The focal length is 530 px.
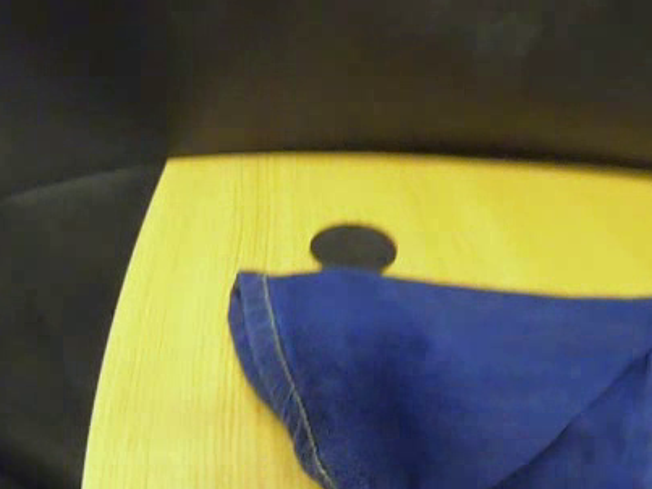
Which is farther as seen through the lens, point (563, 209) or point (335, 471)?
point (563, 209)

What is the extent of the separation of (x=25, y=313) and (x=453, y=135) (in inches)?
16.56

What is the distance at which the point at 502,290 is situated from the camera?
0.280m

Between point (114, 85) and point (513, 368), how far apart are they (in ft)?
1.097

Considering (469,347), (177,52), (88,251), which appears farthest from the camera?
(88,251)

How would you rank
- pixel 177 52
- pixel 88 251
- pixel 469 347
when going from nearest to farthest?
pixel 469 347
pixel 177 52
pixel 88 251

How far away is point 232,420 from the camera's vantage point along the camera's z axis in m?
0.216

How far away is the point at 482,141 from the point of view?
415 mm

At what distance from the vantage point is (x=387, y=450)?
186mm

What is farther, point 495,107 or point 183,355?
point 495,107

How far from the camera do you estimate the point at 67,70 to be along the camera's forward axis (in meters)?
0.318

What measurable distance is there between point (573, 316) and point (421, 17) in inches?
9.75

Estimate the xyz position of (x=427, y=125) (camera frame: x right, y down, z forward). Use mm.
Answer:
(78, -111, 402)

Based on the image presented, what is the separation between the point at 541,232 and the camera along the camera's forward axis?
1.161ft

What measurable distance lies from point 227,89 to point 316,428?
0.280 meters

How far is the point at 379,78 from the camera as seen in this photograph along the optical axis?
0.366 m

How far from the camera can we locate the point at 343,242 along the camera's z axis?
1.090 ft

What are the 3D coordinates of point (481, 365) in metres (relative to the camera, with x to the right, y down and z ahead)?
(0.074, 0.064, 0.231)

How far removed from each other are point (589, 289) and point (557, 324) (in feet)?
0.223

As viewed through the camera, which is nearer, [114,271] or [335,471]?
[335,471]

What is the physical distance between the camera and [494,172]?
421 millimetres

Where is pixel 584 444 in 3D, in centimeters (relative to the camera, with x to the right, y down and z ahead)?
(11.4, 9.8, 19.1)
